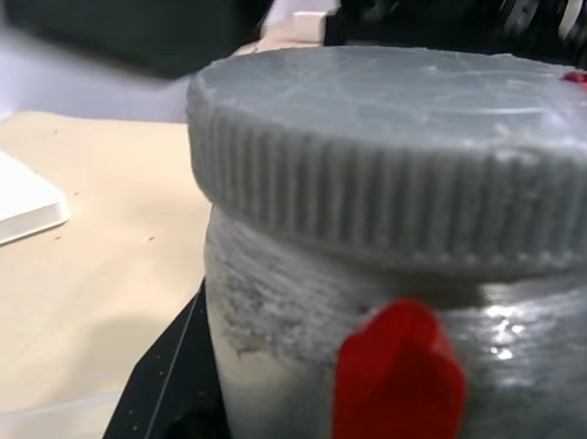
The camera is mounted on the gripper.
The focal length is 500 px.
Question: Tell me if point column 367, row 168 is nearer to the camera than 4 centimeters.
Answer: Nope

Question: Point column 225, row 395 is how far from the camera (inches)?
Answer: The depth is 2.5 inches.

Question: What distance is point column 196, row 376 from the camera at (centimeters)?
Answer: The depth is 6.5 centimeters.

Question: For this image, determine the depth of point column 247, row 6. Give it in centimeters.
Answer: 9.6 centimeters or so.

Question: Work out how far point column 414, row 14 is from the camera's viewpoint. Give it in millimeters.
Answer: It's 115 millimeters away.

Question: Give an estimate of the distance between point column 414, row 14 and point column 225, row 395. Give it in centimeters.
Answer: About 9.4 centimeters apart.

